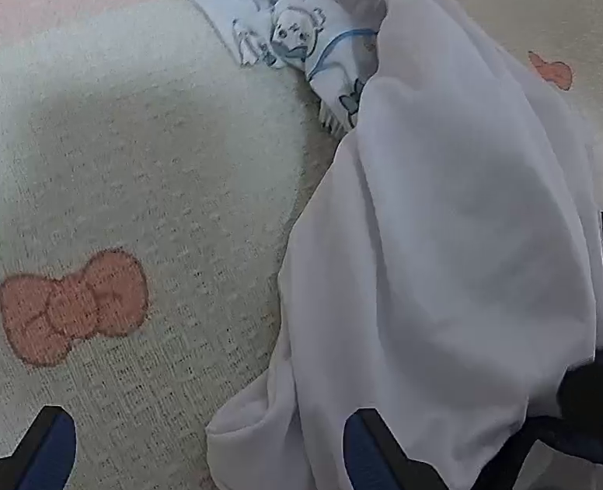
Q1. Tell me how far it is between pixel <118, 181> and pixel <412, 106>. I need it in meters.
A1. 0.127

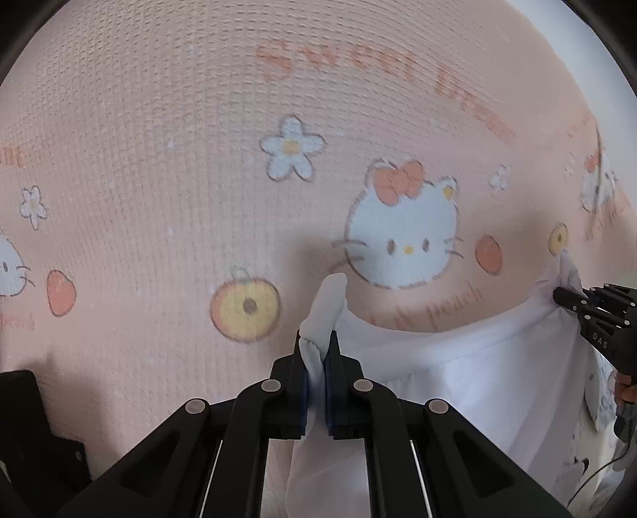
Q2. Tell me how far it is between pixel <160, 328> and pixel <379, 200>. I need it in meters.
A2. 0.261

